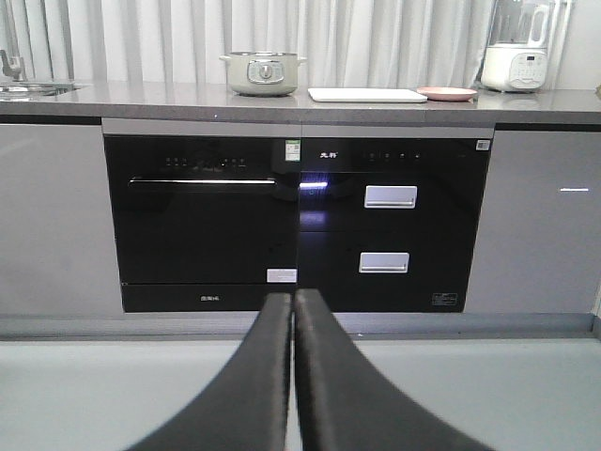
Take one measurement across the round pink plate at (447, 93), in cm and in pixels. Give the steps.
True size ≈ 17.9 cm
Edges: (420, 93), (476, 95)
Size in the image = sqrt((476 - 420)^2 + (95 - 93)^2) = 56 px
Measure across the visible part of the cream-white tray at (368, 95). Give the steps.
True size ≈ 39.0 cm
Edges: (310, 95), (425, 95)
Size in the image = 425 - 310 = 115 px
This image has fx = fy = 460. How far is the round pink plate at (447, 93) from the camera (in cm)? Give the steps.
Distance = focal length * true size / size in the image = 460 * 17.9 / 56 = 147.0 cm
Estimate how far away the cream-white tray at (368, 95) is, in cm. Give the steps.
Distance = focal length * true size / size in the image = 460 * 39.0 / 115 = 156.0 cm
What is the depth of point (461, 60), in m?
1.951
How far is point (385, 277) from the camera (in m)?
1.597
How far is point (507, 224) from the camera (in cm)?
153.3
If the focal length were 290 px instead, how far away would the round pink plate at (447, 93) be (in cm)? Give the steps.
Distance = focal length * true size / size in the image = 290 * 17.9 / 56 = 92.7 cm
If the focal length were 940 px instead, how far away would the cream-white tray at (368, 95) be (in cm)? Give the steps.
Distance = focal length * true size / size in the image = 940 * 39.0 / 115 = 318.8 cm
